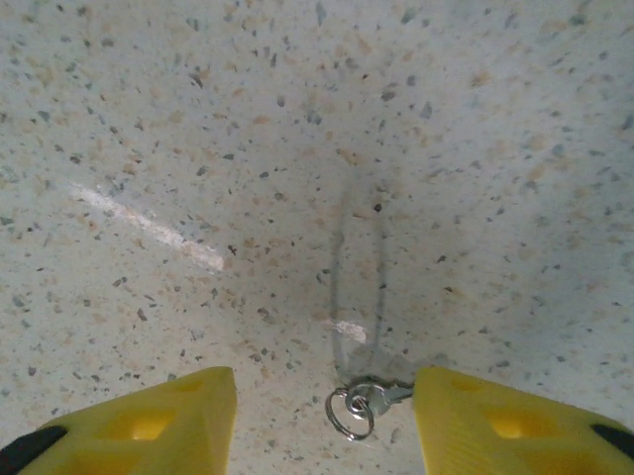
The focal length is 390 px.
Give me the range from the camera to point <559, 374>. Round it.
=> Somewhere near 11cm.
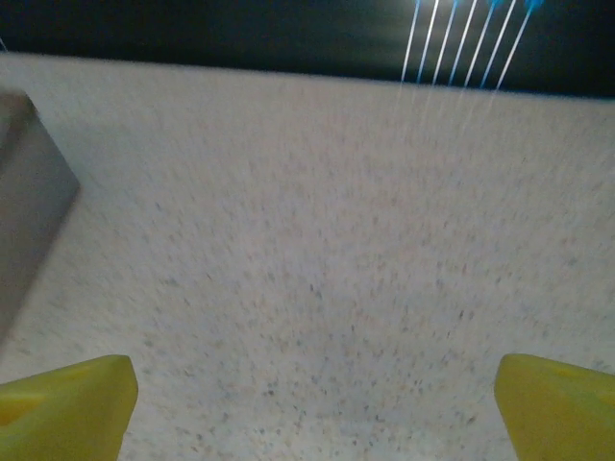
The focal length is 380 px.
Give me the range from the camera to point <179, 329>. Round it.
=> Somewhere near 24cm.
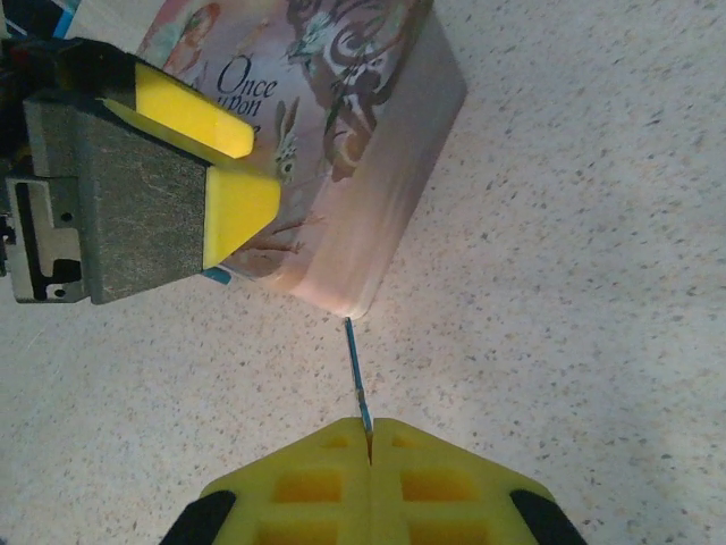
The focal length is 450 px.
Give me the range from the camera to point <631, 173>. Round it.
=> Somewhere near 22cm.
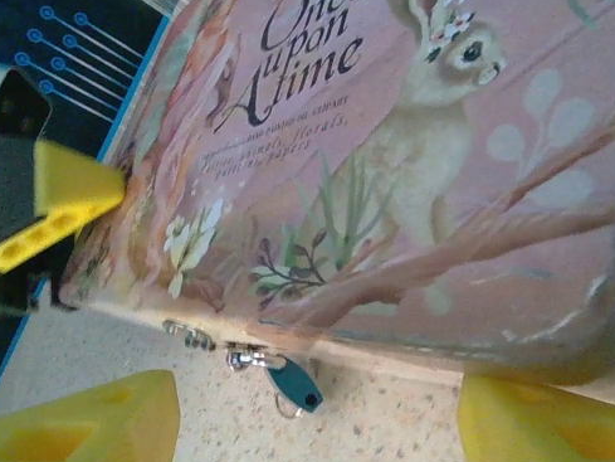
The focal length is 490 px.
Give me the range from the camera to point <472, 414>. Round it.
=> Somewhere near 9cm.
